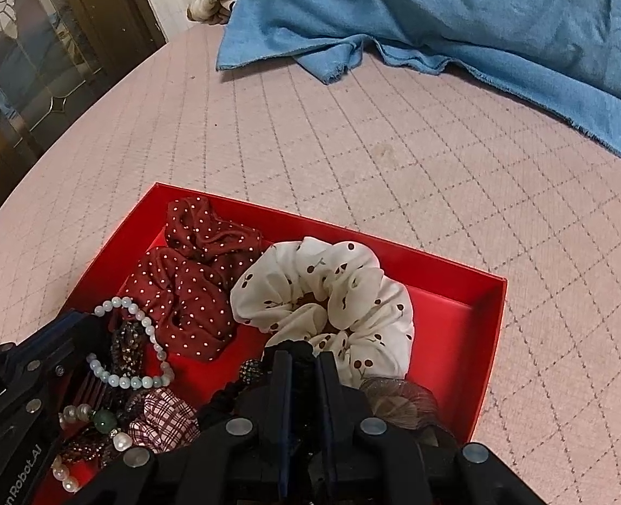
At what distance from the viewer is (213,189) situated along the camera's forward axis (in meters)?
0.259

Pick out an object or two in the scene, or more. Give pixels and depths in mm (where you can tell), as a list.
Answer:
- red tray [494, 335]: 130 mm
- pale green bead bracelet [132, 382]
- black beaded hair tie [301, 351]
- dark red dotted scrunchie [190, 291]: 167 mm
- cream cherry-print scrunchie [331, 302]: 154 mm

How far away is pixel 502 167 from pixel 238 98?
0.922 feet

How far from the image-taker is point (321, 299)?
15.9 cm

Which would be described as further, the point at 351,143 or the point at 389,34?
the point at 389,34

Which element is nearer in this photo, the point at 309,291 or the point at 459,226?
the point at 309,291

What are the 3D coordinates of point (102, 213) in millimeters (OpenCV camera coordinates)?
(-199, -41, 273)

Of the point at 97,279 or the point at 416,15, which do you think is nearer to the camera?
the point at 97,279

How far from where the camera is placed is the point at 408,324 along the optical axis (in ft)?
0.503

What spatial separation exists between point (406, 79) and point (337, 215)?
0.716ft

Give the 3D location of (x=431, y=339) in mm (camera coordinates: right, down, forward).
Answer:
(64, 45, 163)

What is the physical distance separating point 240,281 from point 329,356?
71 millimetres

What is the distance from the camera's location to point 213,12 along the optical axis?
51.1cm

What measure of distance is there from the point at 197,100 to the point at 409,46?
274 millimetres

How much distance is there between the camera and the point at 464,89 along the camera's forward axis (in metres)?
0.304

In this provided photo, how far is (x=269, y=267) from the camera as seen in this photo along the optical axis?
0.164m

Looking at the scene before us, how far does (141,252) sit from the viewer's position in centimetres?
22.2

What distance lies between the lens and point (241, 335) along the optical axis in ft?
0.576
